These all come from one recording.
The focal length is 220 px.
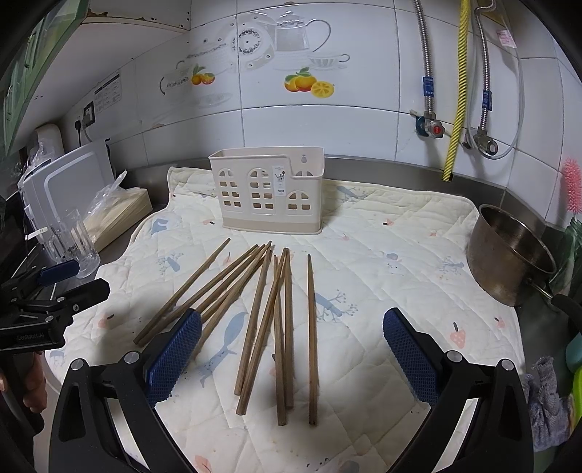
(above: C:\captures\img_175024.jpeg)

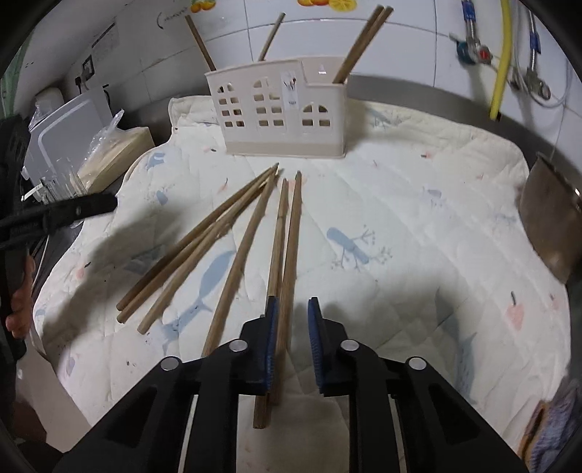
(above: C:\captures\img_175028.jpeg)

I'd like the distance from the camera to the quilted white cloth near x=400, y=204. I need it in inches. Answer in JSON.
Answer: {"value_in": 8.5}
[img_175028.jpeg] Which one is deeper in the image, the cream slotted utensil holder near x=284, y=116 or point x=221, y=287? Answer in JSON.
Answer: {"value": "cream slotted utensil holder near x=284, y=116"}
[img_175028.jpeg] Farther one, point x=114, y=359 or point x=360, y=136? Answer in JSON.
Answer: {"value": "point x=360, y=136"}
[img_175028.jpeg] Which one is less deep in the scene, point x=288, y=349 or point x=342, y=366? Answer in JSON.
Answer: {"value": "point x=342, y=366"}
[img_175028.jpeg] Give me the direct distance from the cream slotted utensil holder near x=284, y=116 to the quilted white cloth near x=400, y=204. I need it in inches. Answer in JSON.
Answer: {"value_in": 7.1}
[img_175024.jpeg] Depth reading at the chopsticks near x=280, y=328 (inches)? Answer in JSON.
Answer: {"value_in": 9.3}
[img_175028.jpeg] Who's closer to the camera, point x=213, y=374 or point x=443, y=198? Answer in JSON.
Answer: {"value": "point x=213, y=374"}
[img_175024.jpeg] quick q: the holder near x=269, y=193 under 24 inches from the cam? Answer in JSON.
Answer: {"value": true}
